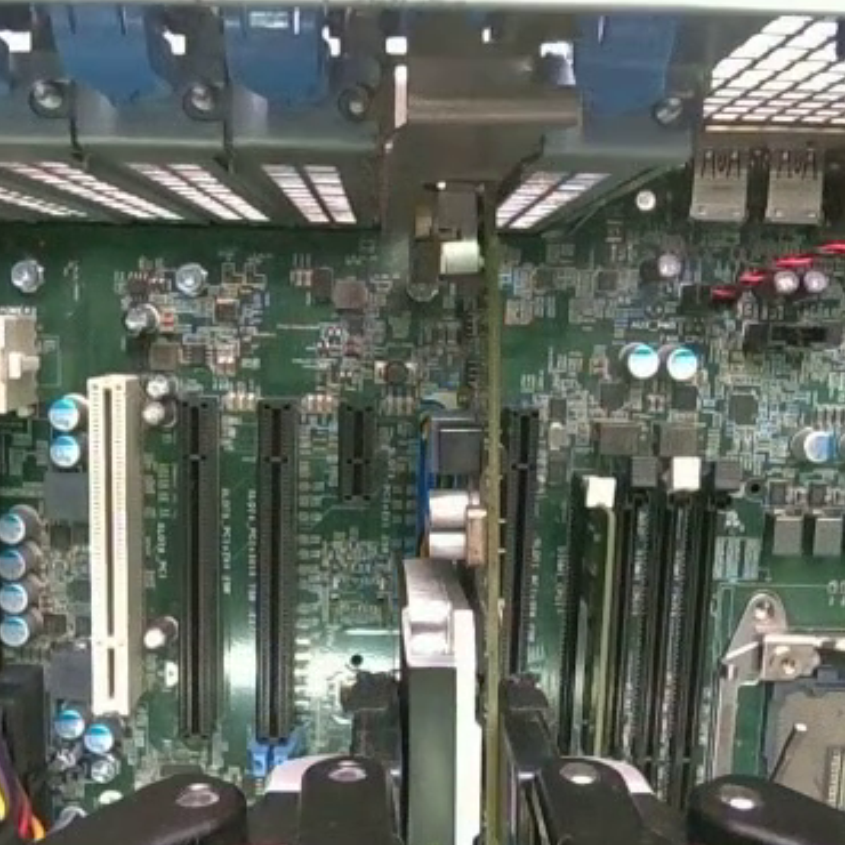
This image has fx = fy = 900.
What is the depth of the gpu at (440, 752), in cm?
14.0
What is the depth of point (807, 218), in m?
0.210
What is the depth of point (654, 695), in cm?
23.8
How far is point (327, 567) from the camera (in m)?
0.237
